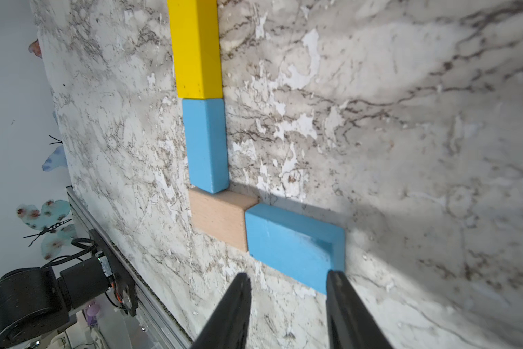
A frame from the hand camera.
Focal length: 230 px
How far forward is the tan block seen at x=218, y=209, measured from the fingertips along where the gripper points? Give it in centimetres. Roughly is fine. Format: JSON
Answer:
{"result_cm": 6}
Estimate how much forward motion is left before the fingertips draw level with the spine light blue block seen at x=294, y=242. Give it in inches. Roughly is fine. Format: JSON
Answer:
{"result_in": 1}
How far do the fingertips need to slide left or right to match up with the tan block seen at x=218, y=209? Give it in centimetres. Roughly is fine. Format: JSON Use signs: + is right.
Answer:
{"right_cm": -4}
